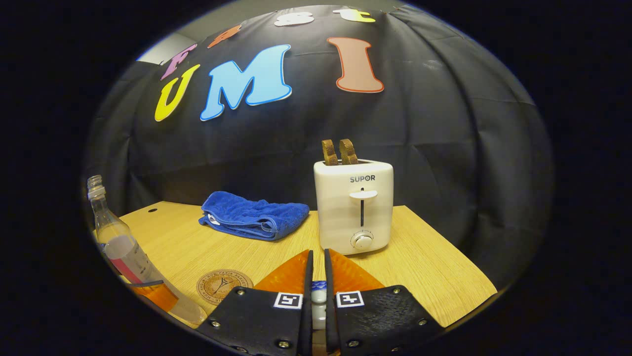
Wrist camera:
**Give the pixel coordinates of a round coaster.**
225,286

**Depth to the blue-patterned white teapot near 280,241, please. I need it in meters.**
No blue-patterned white teapot visible

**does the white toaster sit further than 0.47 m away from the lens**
No

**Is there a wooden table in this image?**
Yes

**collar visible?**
No

